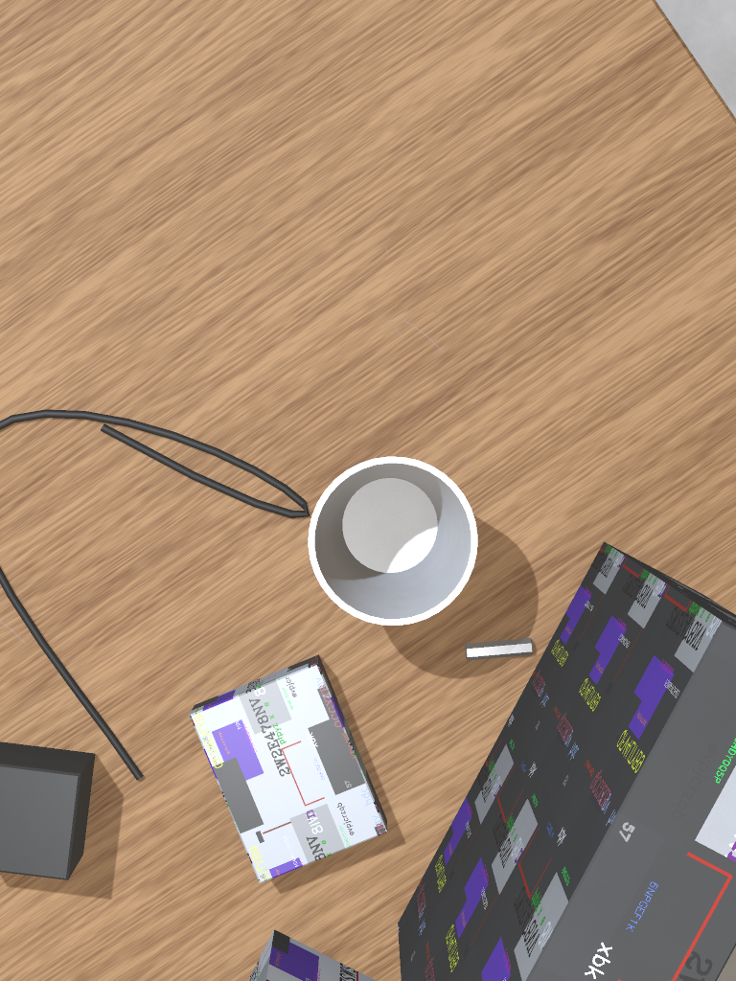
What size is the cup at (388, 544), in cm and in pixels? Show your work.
Actual span ≈ 7.6 cm
Endpoints: (333, 600), (452, 481)
Span in the image = √((452 − 333)² + (600 − 481)²) = 168 px
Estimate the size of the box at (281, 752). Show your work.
Actual span ≈ 9.3 cm
Endpoints: (252, 681), (325, 857)
Span in the image = √((325 − 252)² + (857 − 681)²) = 191 px
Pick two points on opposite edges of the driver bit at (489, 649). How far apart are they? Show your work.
Actual span ≈ 3.3 cm
Endpoints: (465, 652), (532, 646)
Span in the image = √((532 − 465)² + (652 − 646)²) = 67 px
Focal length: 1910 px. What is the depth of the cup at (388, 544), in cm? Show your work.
Distance = focal length × actual span ÷ span in the image = 1910 × 7.6 ÷ 168 = 86.4 cm
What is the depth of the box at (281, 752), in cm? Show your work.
Distance = focal length × actual span ÷ span in the image = 1910 × 9.3 ÷ 191 = 93.0 cm
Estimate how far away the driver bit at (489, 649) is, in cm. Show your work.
Distance = focal length × actual span ÷ span in the image = 1910 × 3.3 ÷ 67 = 94.1 cm
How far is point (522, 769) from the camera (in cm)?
85.4
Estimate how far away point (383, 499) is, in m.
0.954
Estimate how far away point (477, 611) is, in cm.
96.1
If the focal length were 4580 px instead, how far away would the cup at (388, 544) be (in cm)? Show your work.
Distance = focal length × actual span ÷ span in the image = 4580 × 7.6 ÷ 168 = 207.2 cm
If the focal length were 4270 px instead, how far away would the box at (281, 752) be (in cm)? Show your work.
Distance = focal length × actual span ÷ span in the image = 4270 × 9.3 ÷ 191 = 207.9 cm
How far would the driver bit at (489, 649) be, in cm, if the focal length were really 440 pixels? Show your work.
Distance = focal length × actual span ÷ span in the image = 440 × 3.3 ÷ 67 = 21.7 cm
